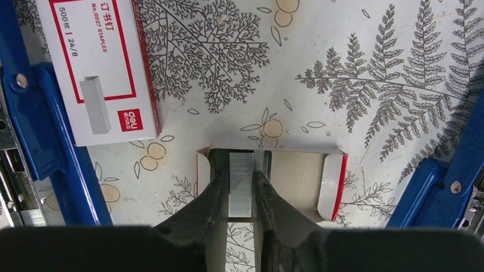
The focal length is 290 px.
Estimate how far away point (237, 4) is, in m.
0.130
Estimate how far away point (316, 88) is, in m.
0.143
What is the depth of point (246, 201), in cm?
15.3
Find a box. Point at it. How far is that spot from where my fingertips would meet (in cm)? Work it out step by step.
Where the fingertips would meet: pixel (240, 177), depth ≈ 14.9 cm
Box: pixel (88, 10), depth ≈ 11.7 cm
Forward = object depth − fingertip depth = 11.7 − 14.9 = -3.2 cm
Right of the fingertips ≈ -6.2 cm
Down from the fingertips ≈ -7.2 cm
Distance = √(forward² + right² + down²) = √((-3.2)² + (-6.2)² + (-7.2)²) = 10.0 cm
